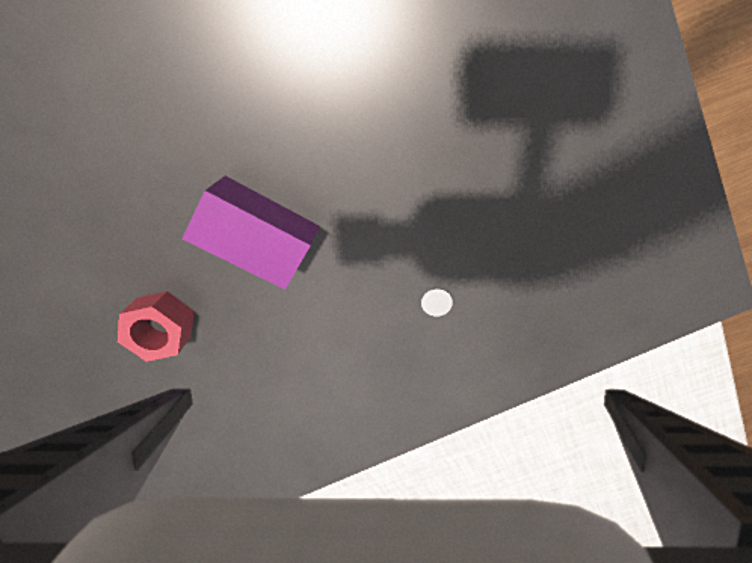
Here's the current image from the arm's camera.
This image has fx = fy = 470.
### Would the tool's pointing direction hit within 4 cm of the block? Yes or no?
no

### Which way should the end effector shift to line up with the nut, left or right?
Going by the photo, left.

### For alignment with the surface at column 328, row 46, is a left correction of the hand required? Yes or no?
yes

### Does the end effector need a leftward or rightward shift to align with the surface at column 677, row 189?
It's right for the surface at column 677, row 189.

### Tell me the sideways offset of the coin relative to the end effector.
For the coin: 0.9 cm to the right.

